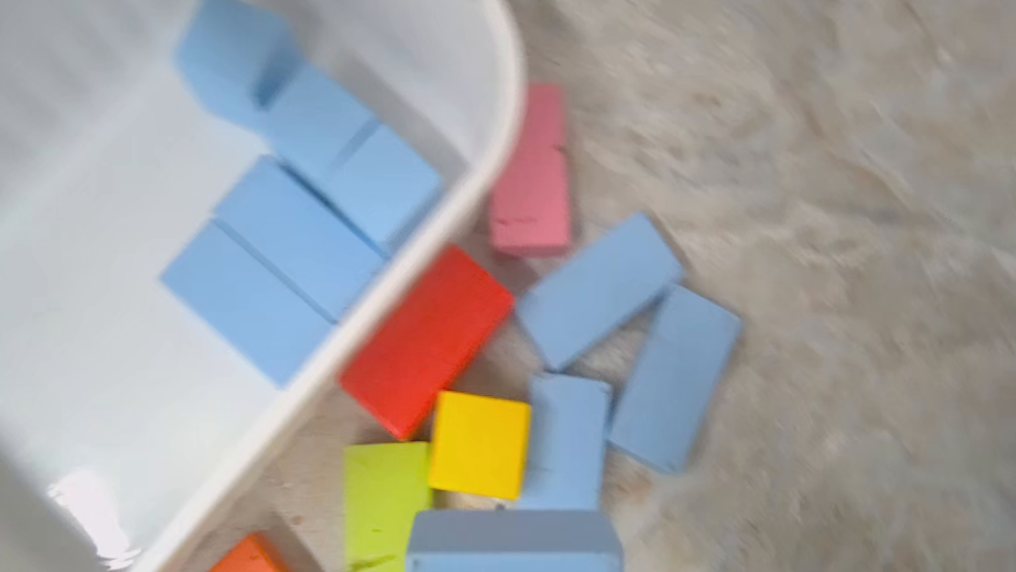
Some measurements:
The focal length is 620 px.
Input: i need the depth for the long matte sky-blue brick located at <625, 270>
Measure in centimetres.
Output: 23.3
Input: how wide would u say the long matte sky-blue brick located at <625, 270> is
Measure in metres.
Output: 0.030
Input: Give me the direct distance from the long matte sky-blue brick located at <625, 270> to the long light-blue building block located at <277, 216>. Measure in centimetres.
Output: 12.8
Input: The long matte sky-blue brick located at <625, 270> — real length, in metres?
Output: 0.062
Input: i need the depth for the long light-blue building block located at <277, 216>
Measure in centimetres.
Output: 21.9
